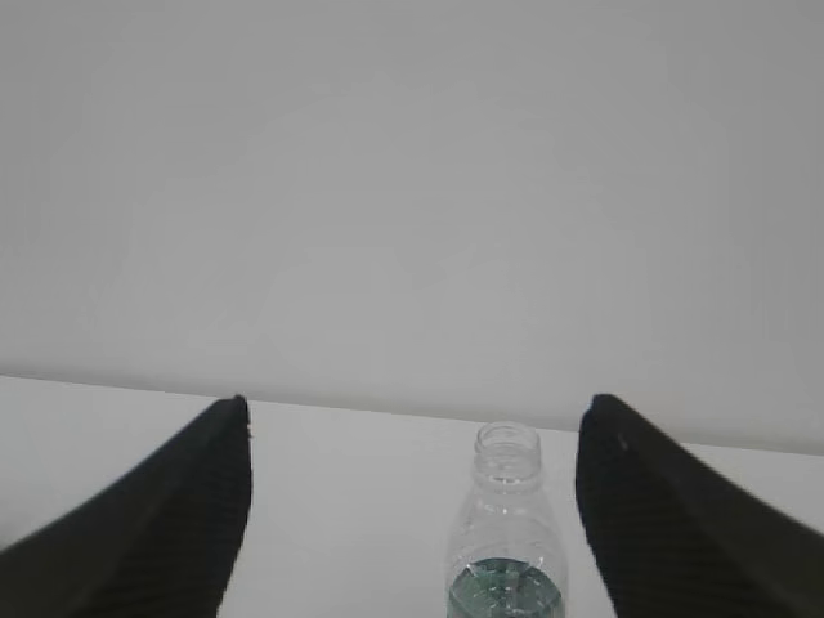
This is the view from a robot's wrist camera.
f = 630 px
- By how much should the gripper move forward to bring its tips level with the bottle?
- Still 0.104 m.
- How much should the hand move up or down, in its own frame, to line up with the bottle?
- It's 0.149 m down.
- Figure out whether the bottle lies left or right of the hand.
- The answer is right.
